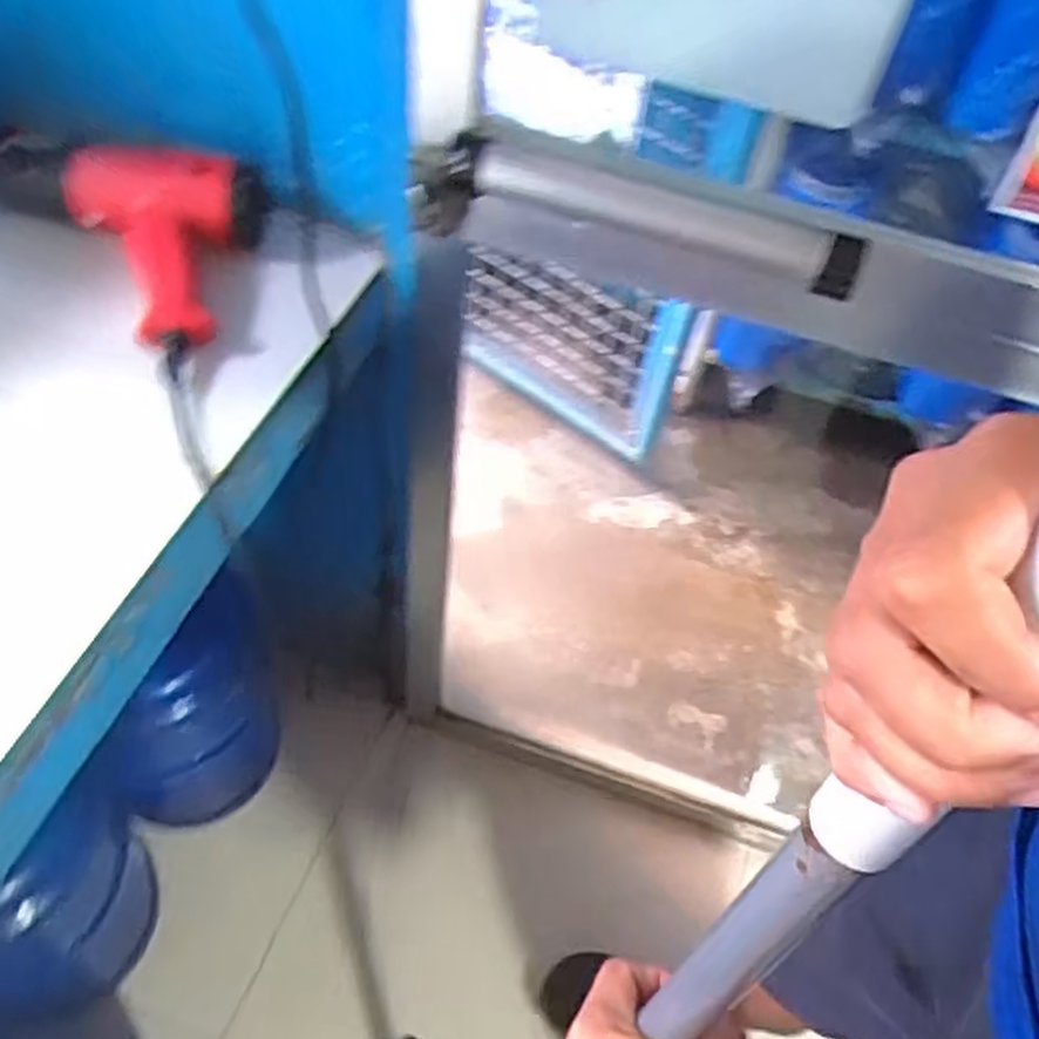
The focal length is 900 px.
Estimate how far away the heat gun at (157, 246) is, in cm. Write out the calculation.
Endpoints: (66, 208), (266, 208)
Actual size ≈ 16.6 cm
Apparent size = 266 - 66 = 200 px
Distance from the camera = focal length × actual size / apparent size = 900 × 16.6 / 200 = 74.7 cm
